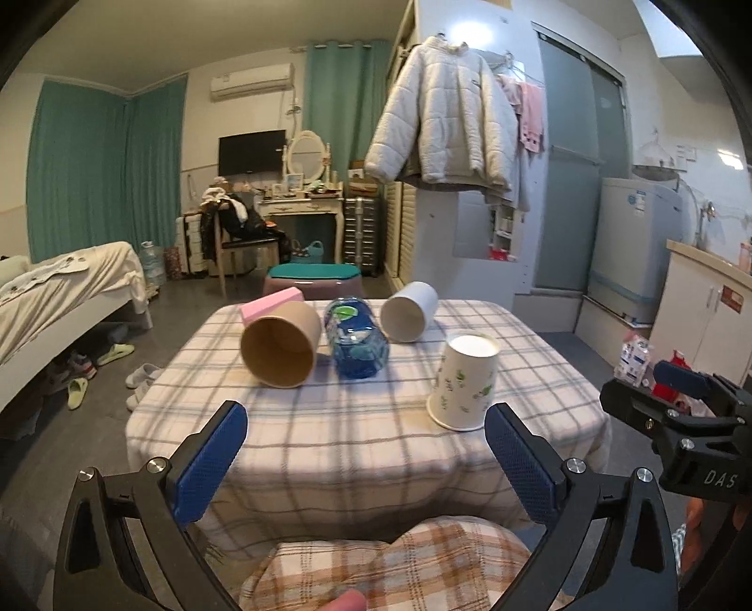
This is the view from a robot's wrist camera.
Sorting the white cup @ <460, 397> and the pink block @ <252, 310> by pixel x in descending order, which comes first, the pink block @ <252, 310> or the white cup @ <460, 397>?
the white cup
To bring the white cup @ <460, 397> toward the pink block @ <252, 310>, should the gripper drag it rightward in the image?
no
